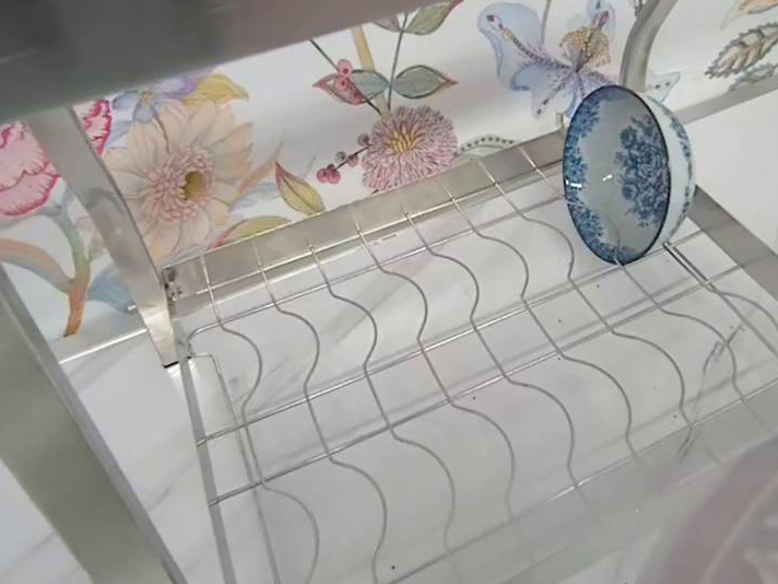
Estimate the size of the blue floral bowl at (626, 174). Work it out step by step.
Actual size ~ 11.9 cm
Opposite edges: (619, 85), (637, 260)
Apparent size = sqrt((637 - 619)**2 + (260 - 85)**2) = 176 px
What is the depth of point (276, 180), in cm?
60.7
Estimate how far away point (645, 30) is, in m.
0.534
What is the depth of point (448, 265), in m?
0.547
